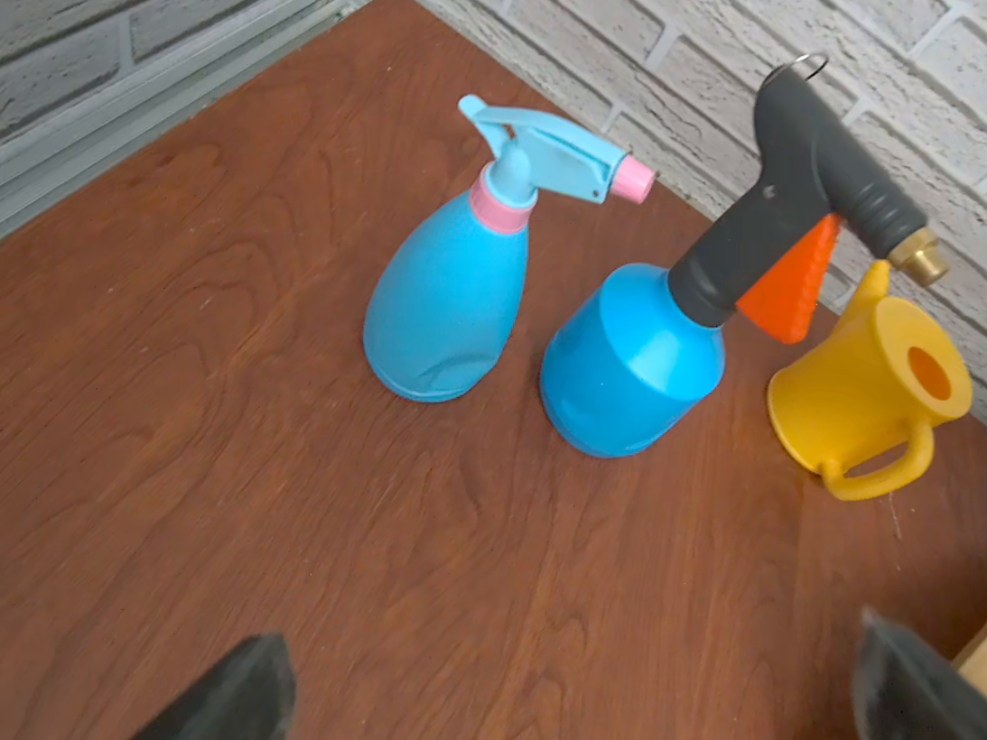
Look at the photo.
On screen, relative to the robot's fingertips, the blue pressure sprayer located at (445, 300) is higher.
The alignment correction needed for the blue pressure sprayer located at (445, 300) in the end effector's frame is 2.7 in to the left and 2.0 in down.
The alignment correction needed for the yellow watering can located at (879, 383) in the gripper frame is 8.5 in to the right and 6.1 in down.
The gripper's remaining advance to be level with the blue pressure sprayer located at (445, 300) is 8.6 in.
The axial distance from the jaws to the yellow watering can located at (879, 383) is 11.9 in.
